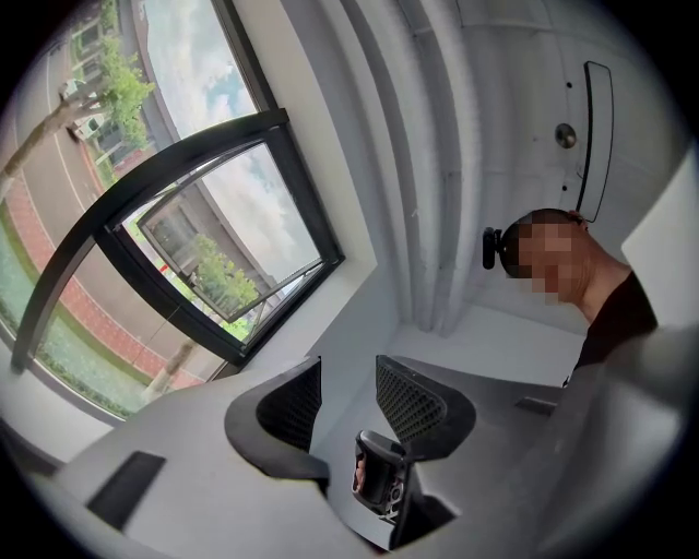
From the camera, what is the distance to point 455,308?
1.107m

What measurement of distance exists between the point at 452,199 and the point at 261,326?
86.77 inches

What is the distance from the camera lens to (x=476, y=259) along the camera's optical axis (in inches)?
77.59

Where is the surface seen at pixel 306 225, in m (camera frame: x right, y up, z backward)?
(-0.236, 0.295, -0.862)

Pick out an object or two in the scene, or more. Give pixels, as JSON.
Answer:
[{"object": "window", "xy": [217, 252]}]

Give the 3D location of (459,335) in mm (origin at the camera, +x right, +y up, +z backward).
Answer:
(1103, -568, -1438)

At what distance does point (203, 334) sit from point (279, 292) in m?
0.519

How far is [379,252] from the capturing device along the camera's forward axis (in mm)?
947

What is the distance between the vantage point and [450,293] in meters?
1.056

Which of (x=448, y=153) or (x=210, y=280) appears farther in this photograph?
(x=448, y=153)

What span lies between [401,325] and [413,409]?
70.49 inches

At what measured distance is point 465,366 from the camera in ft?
3.969

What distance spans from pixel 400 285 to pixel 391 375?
1294mm

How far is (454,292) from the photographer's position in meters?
1.006

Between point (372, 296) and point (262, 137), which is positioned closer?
point (262, 137)

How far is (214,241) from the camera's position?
72.0 centimetres

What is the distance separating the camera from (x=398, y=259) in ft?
3.708

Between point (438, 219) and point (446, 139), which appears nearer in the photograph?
point (438, 219)
